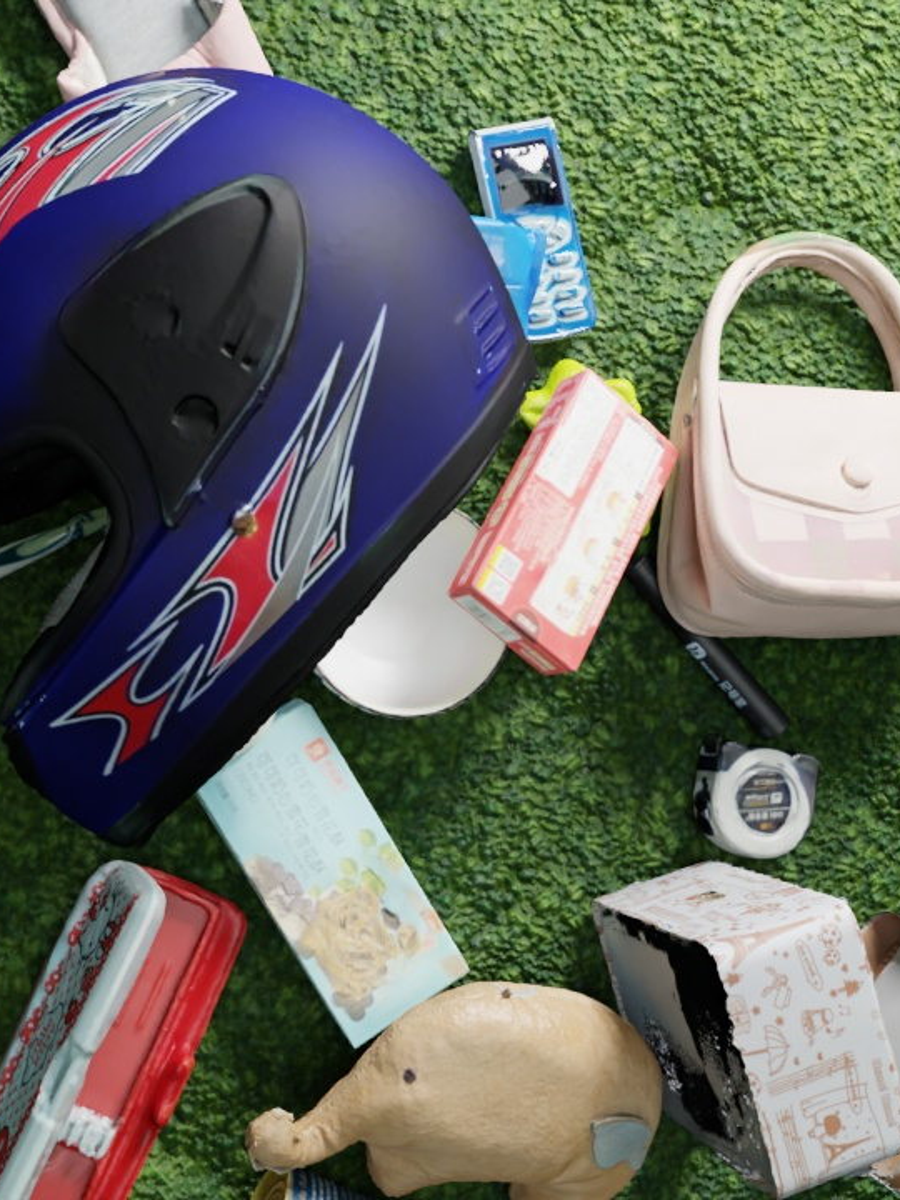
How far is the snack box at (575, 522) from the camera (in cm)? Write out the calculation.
Edge pixels: (631, 404), (506, 645)
Real size ≈ 14.4 cm
Apparent size = sqrt((631 - 506)^2 + (645 - 404)^2) = 271 px
Focal length ≈ 1530 px
Depth = focal length * real size / apparent size = 1530 * 14.4 / 271 = 81.3 cm
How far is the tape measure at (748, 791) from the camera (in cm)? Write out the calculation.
Edge pixels: (692, 798), (815, 798)
Real size ≈ 7.1 cm
Apparent size = 815 - 692 = 123 px
Depth = focal length * real size / apparent size = 1530 * 7.1 / 123 = 88.3 cm
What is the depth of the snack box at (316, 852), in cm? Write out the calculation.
Edge pixels: (250, 740), (415, 1006)
Real size ≈ 16.7 cm
Apparent size = sqrt((415 - 250)^2 + (1006 - 740)^2) = 313 px
Depth = focal length * real size / apparent size = 1530 * 16.7 / 313 = 81.6 cm
